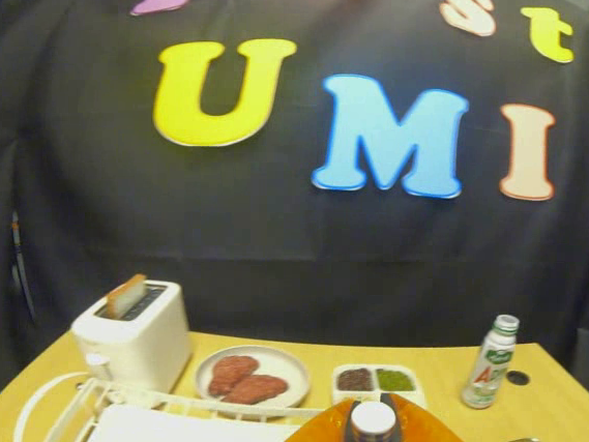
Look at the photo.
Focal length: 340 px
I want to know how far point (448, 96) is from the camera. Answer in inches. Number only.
28.8
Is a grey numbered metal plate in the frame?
no
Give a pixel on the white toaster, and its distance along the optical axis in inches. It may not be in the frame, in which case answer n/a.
(135, 335), 16.3 inches
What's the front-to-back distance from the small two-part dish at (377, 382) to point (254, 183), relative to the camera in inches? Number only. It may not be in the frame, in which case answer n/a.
9.1
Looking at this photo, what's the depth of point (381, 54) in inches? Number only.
28.4
